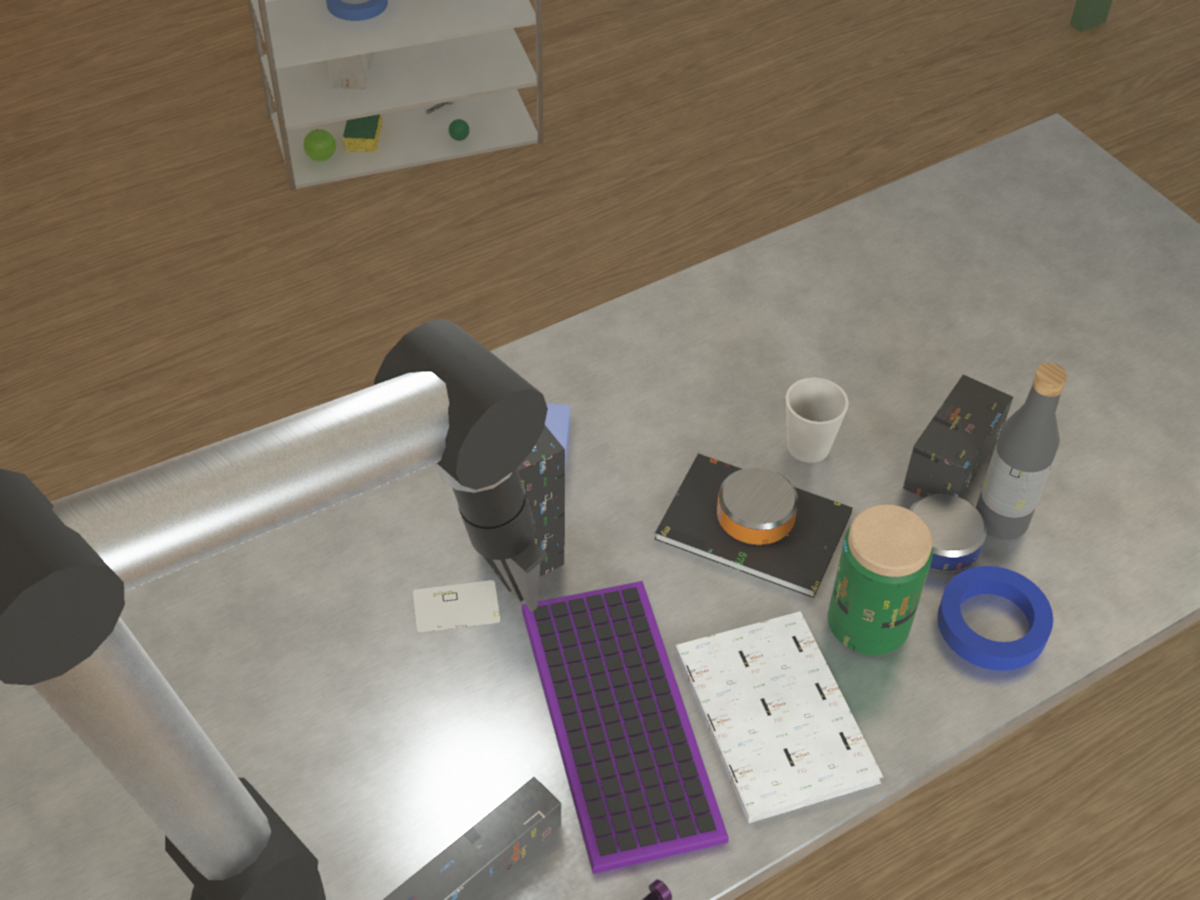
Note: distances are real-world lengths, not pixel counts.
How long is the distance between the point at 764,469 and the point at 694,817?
40.8 cm

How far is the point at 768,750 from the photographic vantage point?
150.2 cm

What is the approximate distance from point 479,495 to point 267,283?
176.8 centimetres

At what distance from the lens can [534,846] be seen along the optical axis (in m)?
1.443

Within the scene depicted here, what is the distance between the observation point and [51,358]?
8.969 feet

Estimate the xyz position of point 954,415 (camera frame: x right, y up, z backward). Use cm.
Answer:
(38.8, 3.8, -170.7)

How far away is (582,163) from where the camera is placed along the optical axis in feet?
10.195

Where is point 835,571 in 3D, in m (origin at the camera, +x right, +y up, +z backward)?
(0.251, -0.129, -1.659)

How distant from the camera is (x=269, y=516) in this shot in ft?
3.312

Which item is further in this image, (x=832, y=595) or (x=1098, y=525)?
(x=1098, y=525)

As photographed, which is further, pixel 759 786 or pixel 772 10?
pixel 772 10

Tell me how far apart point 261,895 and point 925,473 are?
832 mm

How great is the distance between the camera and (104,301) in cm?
282.8

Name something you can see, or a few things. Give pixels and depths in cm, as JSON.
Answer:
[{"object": "cup", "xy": [813, 417], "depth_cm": 177.0}, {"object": "book", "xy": [765, 562], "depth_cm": 165.0}]

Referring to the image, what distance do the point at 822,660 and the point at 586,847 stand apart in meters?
0.312

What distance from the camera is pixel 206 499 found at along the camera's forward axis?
97.3 centimetres

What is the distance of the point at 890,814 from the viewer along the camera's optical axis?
2192mm

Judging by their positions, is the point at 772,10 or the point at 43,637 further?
the point at 772,10
